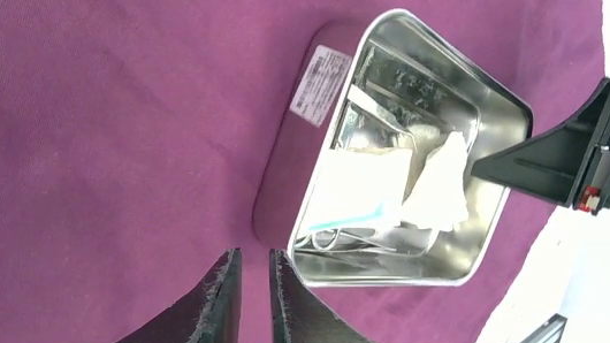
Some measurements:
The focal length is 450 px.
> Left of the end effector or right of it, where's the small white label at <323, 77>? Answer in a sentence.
In the photo, the small white label at <323, 77> is found to the right of the gripper.
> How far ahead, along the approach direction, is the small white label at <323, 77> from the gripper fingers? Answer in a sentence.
To be level with the small white label at <323, 77>, the gripper must still advance 11.8 centimeters.
